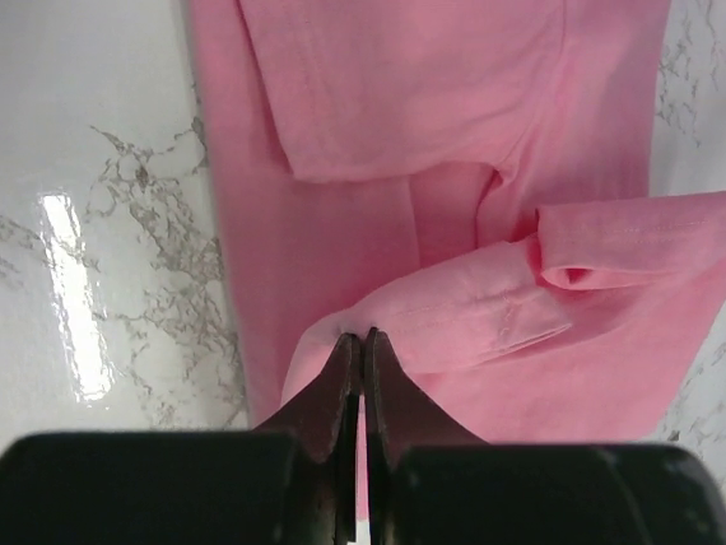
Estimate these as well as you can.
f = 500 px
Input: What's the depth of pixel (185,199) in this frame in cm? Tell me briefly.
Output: In this image, the depth of pixel (185,199) is roughly 20.6 centimetres.
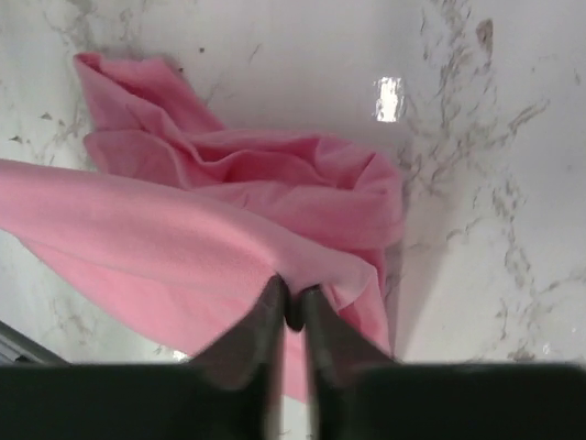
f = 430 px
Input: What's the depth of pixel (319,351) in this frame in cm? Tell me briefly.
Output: In this image, the depth of pixel (319,351) is roughly 8.4 centimetres.
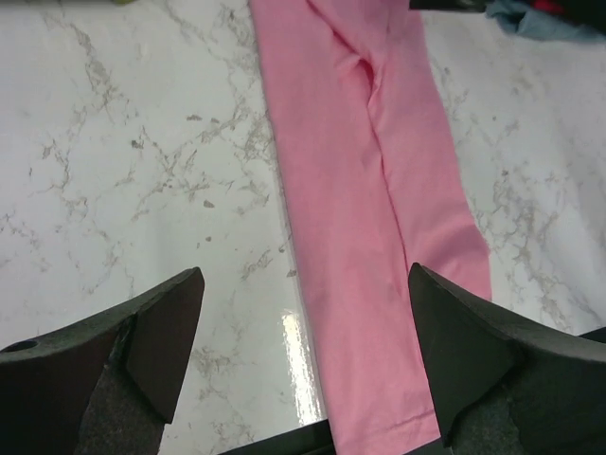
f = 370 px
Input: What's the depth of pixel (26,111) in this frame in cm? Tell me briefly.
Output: In this image, the depth of pixel (26,111) is roughly 32.1 centimetres.
